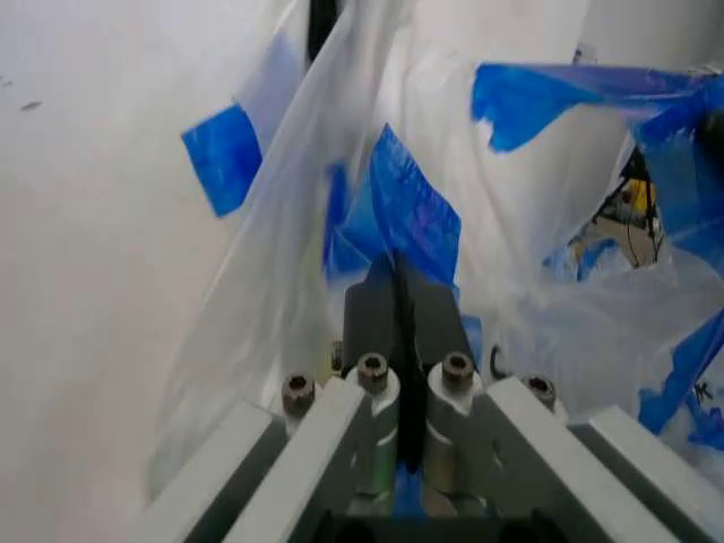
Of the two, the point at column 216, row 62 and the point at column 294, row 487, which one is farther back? point at column 216, row 62
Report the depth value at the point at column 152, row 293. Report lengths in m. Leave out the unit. 0.375
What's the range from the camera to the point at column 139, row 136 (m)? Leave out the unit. 0.330
